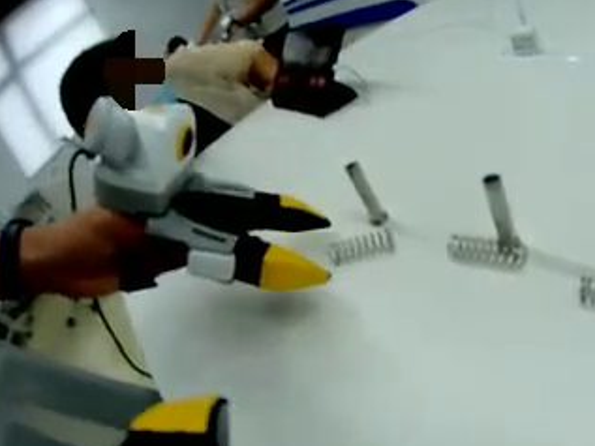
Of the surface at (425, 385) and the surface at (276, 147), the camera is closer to the surface at (425, 385).
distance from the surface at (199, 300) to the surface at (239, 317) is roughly 7.1 centimetres
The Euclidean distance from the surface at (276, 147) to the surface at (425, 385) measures 44.1 centimetres.
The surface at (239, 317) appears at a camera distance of 32.7 centimetres.
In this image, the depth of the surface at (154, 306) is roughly 42.0 centimetres.
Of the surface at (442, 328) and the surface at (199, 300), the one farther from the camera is the surface at (199, 300).
